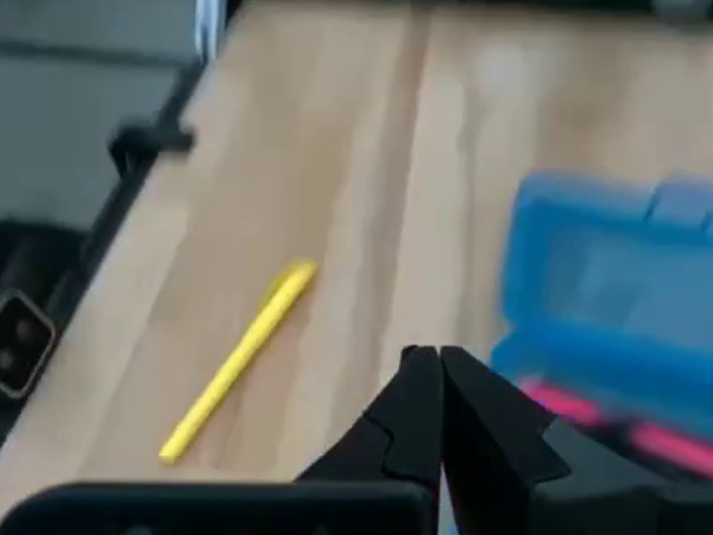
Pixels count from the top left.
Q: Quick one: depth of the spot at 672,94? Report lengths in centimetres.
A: about 46.6cm
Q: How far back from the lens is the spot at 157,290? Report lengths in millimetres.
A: about 351mm
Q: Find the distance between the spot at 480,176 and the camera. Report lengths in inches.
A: about 16.0in
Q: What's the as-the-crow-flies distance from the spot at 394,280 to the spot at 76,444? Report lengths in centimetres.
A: about 19.5cm
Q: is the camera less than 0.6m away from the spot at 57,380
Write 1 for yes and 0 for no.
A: 1
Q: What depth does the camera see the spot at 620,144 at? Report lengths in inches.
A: about 16.8in
